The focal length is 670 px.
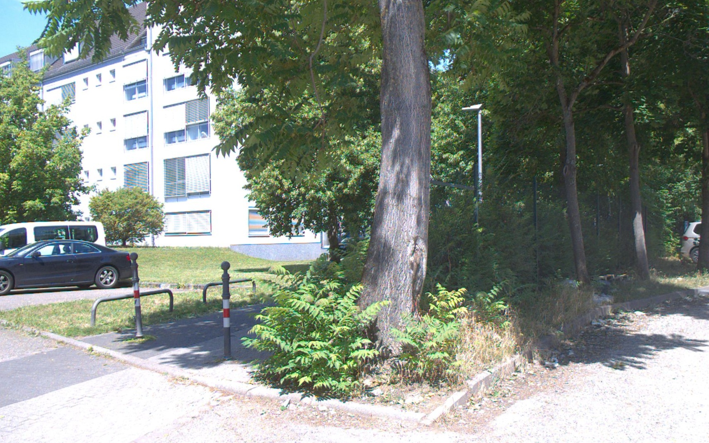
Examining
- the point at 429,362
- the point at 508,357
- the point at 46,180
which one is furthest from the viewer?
the point at 46,180

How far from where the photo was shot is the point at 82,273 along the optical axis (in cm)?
1835

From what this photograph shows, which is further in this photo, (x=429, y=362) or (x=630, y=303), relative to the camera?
(x=630, y=303)

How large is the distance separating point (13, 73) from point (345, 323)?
30.8 m

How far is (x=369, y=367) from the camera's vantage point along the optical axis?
603 centimetres

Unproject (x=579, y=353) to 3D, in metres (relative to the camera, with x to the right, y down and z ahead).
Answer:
(2.51, 1.41, 7.46)

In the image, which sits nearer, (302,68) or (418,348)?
(418,348)

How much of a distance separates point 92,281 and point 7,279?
215cm

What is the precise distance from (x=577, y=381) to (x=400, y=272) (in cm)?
192

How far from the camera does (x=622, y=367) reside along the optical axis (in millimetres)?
6841

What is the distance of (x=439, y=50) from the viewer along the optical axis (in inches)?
327

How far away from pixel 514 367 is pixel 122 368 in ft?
13.6

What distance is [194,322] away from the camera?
413 inches

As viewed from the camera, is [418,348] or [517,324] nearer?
[418,348]

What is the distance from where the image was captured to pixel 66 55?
25.7 ft

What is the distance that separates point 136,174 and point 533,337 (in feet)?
129

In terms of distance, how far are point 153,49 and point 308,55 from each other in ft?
6.81

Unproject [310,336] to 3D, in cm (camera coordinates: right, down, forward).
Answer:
(-39, 98, 600)

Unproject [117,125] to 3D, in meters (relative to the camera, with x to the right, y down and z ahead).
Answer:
(-15.51, -6.02, 44.38)

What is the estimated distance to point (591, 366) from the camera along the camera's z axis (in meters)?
6.90

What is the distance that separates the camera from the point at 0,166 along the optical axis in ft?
89.6

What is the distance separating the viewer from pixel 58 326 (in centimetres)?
1018

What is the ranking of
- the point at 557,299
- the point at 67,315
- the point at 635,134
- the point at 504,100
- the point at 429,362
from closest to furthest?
the point at 429,362
the point at 557,299
the point at 67,315
the point at 504,100
the point at 635,134
